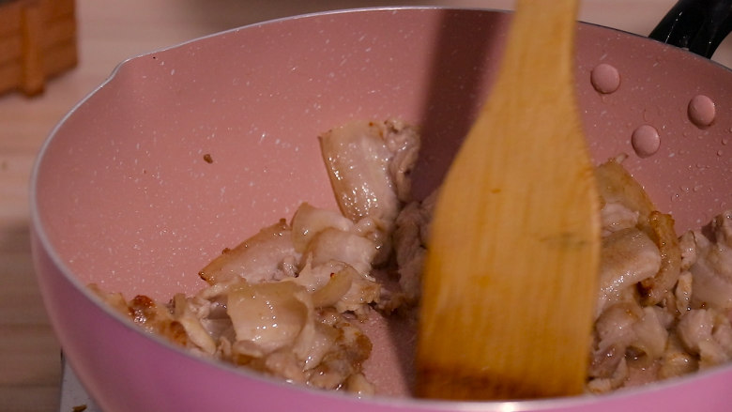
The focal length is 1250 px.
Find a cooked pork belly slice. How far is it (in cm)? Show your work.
Location: (372, 171)
Opposite edges: (364, 122), (381, 261)
Span in pixels = √((381 − 364)² + (261 − 122)²) = 140 px
True span ≈ 5.0 cm
Depth = focal length × true span / span in pixels = 1250 × 5.0 / 140 = 44.6 cm
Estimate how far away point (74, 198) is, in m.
0.371
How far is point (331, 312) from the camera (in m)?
0.401
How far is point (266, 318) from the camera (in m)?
0.380
